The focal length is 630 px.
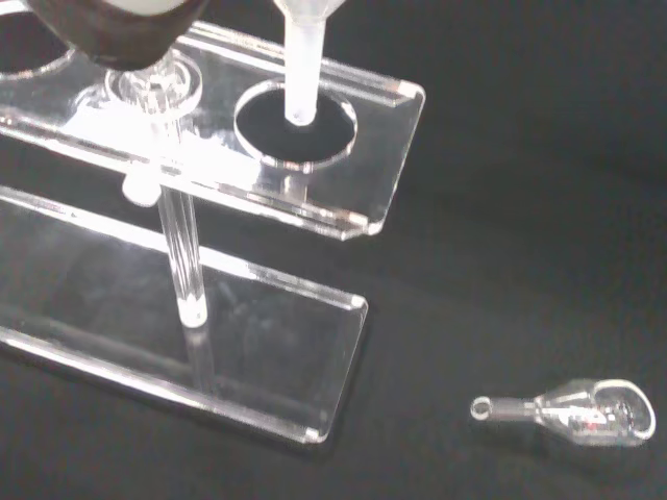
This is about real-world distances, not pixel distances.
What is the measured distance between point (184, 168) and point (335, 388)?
19.6cm

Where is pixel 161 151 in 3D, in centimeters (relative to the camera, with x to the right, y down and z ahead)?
(-6.2, -3.5, 22.7)

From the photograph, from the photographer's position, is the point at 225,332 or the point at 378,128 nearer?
the point at 378,128

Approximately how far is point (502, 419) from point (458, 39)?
0.357m

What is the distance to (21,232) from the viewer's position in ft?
1.362

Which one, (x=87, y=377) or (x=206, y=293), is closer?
(x=87, y=377)

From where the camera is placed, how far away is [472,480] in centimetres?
35.7

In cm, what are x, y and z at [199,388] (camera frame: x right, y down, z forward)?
(-7.9, 7.9, 36.8)

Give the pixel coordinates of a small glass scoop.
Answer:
(573, 411)

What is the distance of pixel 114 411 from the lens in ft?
1.171

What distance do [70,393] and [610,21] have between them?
0.530m

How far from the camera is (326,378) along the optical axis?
380 millimetres

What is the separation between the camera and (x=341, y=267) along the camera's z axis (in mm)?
428

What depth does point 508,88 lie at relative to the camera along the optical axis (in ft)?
1.806

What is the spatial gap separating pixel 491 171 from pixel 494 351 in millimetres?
156

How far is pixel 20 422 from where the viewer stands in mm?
348

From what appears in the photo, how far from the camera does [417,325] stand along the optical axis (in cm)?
40.9

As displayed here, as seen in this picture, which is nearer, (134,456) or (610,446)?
(134,456)
